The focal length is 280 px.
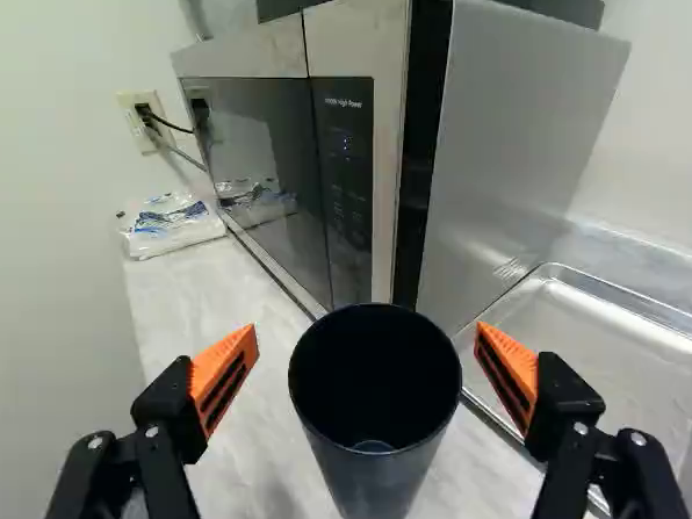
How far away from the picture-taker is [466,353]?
1.064 ft

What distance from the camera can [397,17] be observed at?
4.72 inches

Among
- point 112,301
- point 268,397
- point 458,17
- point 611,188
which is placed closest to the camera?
point 458,17

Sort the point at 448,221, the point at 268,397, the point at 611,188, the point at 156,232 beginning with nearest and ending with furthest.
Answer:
the point at 448,221 < the point at 268,397 < the point at 611,188 < the point at 156,232

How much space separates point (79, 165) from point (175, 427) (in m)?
0.655

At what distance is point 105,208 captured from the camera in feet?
1.946

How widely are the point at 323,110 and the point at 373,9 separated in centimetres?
6.6

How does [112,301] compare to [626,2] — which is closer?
[626,2]

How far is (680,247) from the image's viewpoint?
34.0cm

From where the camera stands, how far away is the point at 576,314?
376 mm

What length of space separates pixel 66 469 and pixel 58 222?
2.180 ft

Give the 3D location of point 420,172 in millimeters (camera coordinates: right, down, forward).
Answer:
(43, -50, 160)

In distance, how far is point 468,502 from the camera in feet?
0.704

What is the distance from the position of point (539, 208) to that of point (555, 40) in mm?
178

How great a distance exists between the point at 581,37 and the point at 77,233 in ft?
2.703

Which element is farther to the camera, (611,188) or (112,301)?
(112,301)

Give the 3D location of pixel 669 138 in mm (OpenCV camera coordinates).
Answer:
(419, -157, 325)

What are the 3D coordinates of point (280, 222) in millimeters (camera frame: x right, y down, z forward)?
(-77, -43, 337)

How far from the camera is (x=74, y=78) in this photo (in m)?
0.494

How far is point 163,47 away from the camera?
540 mm

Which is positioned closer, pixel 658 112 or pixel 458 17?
pixel 458 17

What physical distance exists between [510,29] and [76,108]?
68.0 cm

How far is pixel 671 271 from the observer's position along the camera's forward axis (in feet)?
1.130
